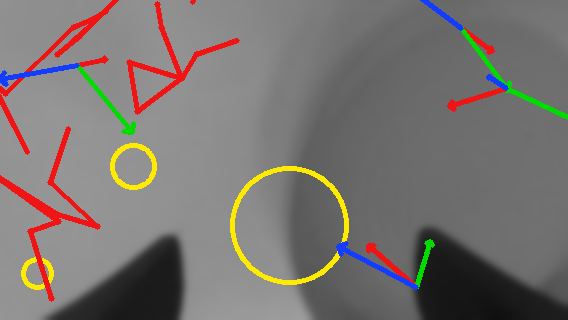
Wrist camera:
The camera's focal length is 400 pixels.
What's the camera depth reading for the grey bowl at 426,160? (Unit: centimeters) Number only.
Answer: 18.5
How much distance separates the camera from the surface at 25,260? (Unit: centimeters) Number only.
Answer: 16.2
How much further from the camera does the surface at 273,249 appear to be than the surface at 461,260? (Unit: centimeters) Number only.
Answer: 8.6
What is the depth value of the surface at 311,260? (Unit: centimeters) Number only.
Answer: 18.4
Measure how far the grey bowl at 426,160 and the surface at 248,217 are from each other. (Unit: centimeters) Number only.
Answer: 8.5
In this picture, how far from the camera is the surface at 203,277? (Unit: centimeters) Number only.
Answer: 17.8
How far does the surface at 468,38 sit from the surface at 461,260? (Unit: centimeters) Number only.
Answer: 11.8
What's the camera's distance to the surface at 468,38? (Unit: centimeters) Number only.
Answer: 17.6
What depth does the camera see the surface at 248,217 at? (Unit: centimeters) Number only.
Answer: 17.6
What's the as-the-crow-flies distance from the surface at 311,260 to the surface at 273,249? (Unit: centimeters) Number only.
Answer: 1.8
